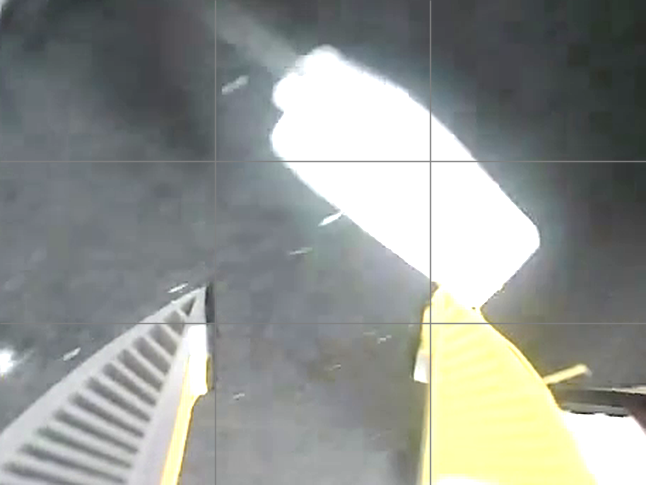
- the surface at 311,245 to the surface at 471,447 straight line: 0.073 metres.
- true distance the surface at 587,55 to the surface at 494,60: 0.020 metres.
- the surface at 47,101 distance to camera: 0.119 metres.
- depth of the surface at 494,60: 0.133 metres.
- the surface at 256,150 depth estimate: 0.135 metres.
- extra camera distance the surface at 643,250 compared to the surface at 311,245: 0.023 metres.
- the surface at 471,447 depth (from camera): 0.089 metres.
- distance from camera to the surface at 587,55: 0.137 metres.
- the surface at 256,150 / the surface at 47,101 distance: 0.042 metres.
